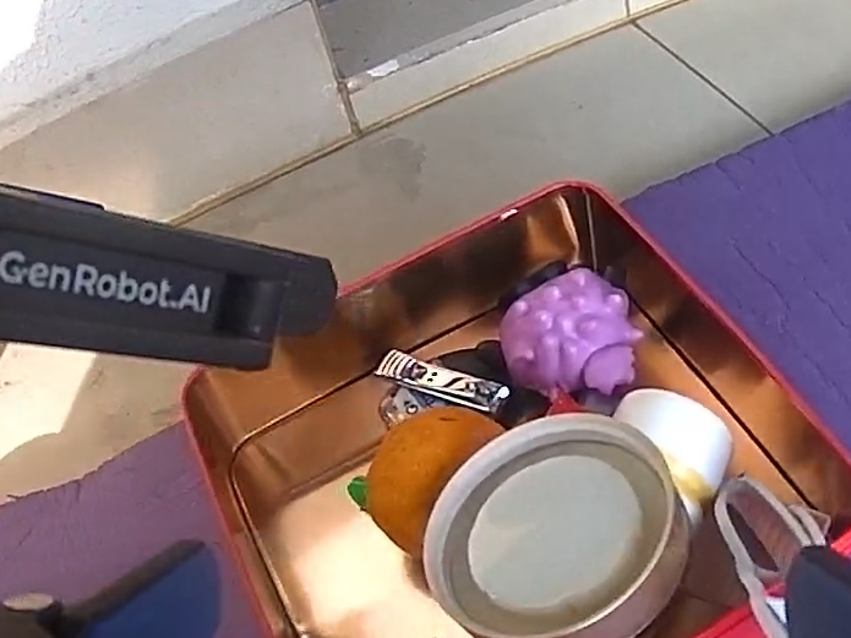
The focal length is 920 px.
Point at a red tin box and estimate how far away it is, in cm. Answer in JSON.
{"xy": [834, 453], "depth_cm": 27.1}
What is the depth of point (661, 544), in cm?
24.3
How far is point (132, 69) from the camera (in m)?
0.44
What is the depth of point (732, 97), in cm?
50.6
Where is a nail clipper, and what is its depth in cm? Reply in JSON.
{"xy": [435, 376], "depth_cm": 35.4}
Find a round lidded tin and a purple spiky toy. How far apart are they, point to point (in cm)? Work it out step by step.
Round lidded tin: pixel (555, 545), depth ≈ 25.6 cm
Purple spiky toy: pixel (569, 338), depth ≈ 32.8 cm
Gap across the image ≈ 6.0 cm
Depth gap = 32.8 − 25.6 = 7.2 cm
Distance = √(gap across the image² + depth gap²) = √(6.0² + 7.2²) = 9.4 cm
